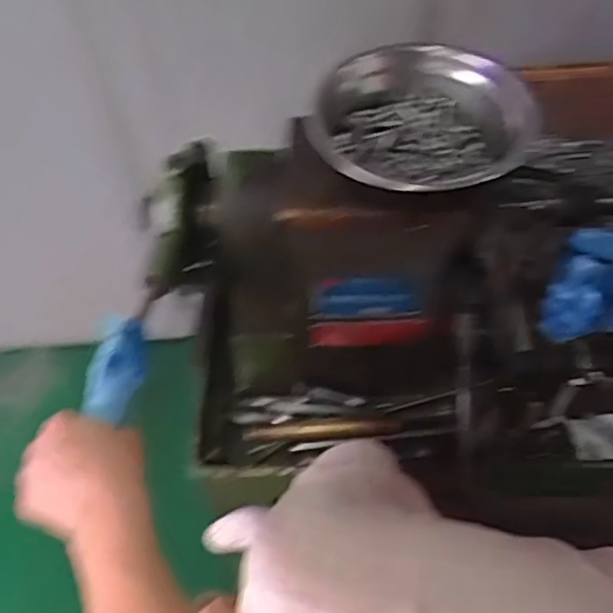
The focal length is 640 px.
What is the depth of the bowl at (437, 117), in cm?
50.5
